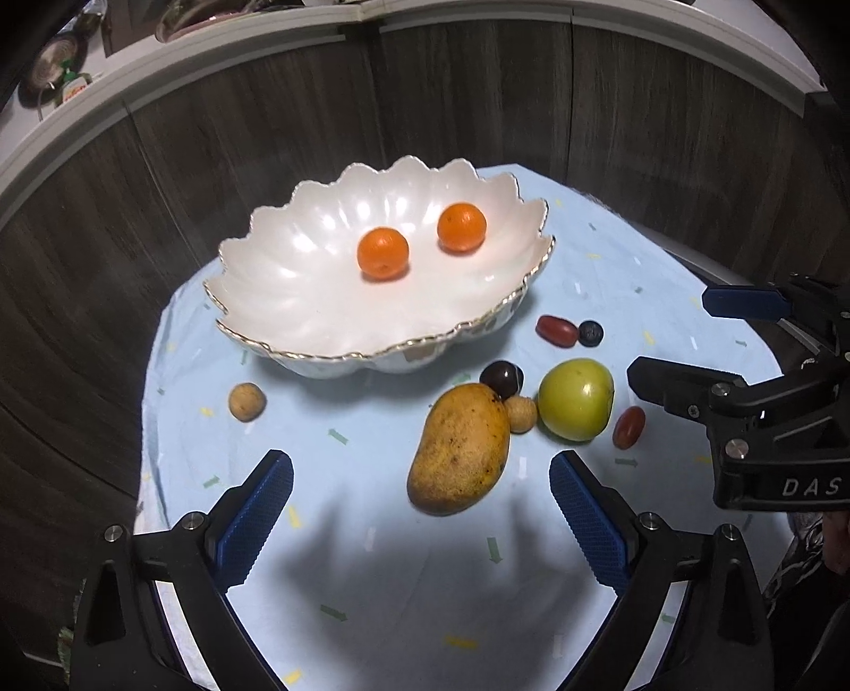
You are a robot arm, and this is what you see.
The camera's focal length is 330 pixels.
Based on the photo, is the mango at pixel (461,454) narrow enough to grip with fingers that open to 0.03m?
no
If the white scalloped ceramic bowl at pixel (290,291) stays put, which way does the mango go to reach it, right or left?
left
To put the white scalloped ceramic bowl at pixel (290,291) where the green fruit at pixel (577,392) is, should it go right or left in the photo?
right
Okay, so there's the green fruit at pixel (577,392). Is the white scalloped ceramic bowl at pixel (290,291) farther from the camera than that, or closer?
farther
